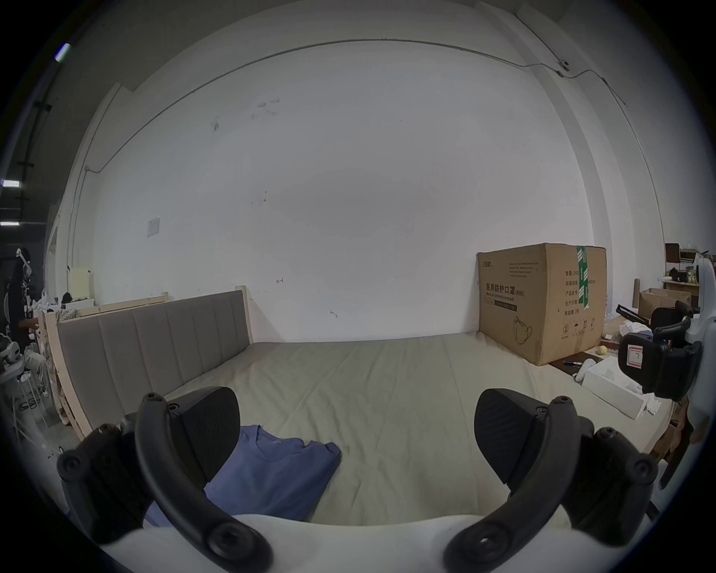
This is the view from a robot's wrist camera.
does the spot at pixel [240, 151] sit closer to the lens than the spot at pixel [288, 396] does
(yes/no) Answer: No.
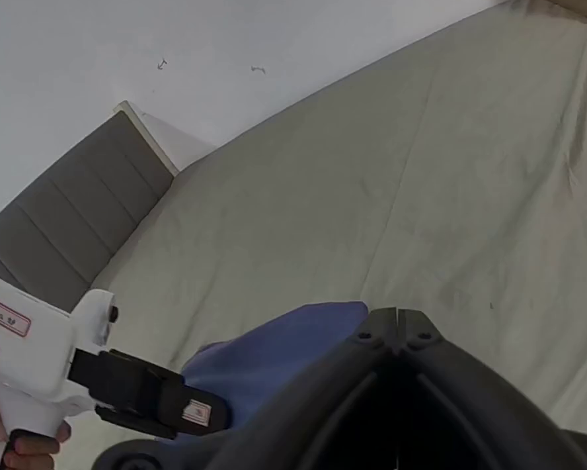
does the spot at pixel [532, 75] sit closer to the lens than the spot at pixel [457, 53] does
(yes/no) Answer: Yes.
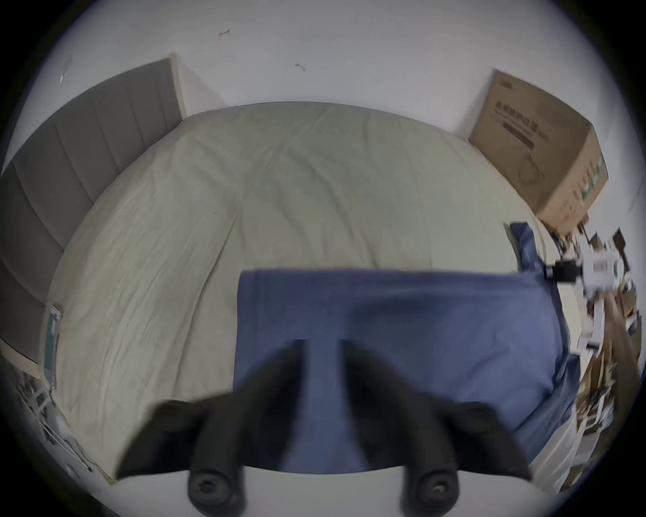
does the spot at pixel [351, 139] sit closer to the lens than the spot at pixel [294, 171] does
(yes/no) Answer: No.
